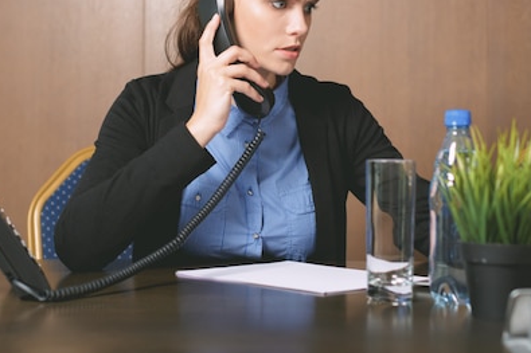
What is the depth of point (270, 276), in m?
1.470
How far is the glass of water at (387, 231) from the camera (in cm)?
124.0
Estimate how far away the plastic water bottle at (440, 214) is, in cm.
129.1
